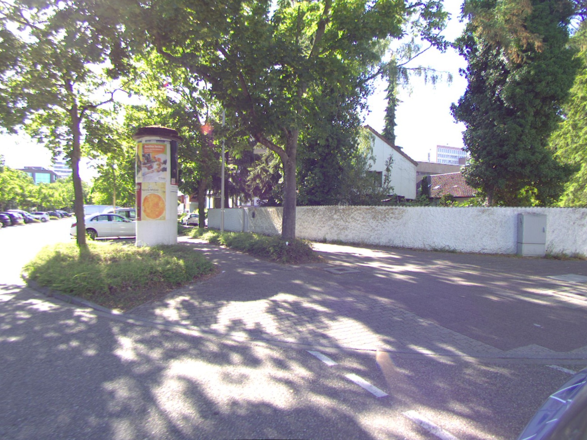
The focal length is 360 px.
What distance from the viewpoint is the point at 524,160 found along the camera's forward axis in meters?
13.3

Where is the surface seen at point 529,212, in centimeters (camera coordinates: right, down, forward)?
(788, -26, 1276)

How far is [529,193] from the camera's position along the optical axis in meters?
16.2

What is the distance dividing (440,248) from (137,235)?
10583mm

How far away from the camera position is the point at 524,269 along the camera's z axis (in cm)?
975

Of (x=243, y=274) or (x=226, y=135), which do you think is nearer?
(x=243, y=274)

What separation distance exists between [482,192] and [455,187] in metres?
23.7

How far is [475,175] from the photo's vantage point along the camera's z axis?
15.0 meters

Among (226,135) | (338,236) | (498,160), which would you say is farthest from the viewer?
(338,236)

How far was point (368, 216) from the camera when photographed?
48.5ft

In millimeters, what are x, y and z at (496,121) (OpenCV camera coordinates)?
(7504, -3534, 13993)

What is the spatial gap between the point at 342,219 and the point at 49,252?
416 inches

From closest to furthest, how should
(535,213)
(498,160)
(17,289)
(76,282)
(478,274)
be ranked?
(76,282) < (17,289) < (478,274) < (535,213) < (498,160)

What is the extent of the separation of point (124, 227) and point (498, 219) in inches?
705

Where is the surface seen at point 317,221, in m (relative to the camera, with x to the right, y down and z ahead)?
(1.06, 0.06, 16.44)

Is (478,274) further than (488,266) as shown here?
No

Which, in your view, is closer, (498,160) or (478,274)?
(478,274)

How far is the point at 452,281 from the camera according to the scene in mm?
7926

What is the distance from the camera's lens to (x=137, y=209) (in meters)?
11.7

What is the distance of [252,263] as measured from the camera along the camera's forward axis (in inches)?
379

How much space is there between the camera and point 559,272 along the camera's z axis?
9.38 metres

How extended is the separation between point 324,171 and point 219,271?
9.65 meters

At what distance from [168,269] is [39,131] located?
7.79 m
